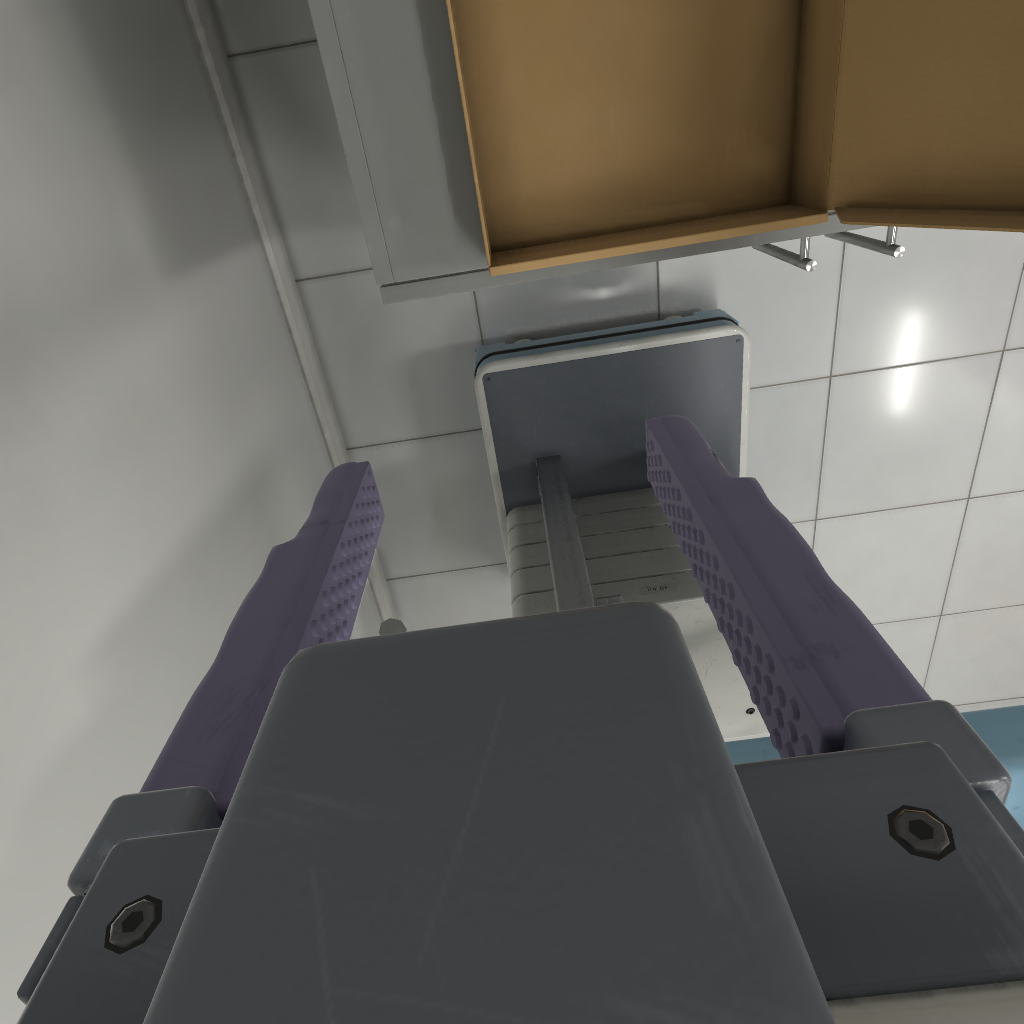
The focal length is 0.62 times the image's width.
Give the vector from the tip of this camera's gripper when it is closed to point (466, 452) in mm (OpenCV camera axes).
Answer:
(-113, -137, 1448)

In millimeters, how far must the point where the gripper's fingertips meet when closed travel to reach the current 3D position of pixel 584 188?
530

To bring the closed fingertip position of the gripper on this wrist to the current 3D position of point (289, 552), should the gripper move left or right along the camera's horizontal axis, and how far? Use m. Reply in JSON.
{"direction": "left", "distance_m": 0.044}

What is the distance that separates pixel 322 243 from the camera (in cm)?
136.5

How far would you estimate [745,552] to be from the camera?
0.349 ft

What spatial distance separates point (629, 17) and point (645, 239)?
17.8cm

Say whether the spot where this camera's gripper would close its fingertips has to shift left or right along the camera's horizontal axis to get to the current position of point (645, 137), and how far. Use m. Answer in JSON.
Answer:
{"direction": "right", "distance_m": 0.121}

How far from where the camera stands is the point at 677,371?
1.299 meters

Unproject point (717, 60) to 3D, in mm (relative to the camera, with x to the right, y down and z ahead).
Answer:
(177, -390, 559)

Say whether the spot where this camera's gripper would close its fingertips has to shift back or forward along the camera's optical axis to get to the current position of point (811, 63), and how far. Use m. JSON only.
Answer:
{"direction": "forward", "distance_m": 0.373}

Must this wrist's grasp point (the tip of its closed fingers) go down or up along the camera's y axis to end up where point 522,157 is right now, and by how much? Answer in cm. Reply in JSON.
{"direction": "up", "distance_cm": 31.2}

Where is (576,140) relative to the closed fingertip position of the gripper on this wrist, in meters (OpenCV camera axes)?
(0.059, -0.325, 0.418)

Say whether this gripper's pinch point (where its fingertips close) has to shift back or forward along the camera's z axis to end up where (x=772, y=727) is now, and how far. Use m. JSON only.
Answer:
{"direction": "back", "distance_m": 0.074}

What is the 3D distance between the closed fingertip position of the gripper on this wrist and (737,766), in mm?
115

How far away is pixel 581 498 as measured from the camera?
1430 mm

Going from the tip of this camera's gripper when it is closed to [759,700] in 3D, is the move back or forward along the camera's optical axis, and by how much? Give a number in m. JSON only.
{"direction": "back", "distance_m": 0.070}

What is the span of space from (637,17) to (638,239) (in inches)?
6.91

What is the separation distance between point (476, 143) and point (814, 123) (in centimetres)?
29.1

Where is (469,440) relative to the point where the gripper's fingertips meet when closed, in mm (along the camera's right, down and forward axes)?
(-105, -165, 1432)

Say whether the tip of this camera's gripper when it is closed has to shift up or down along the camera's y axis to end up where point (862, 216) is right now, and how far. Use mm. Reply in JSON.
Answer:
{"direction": "up", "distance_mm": 212}
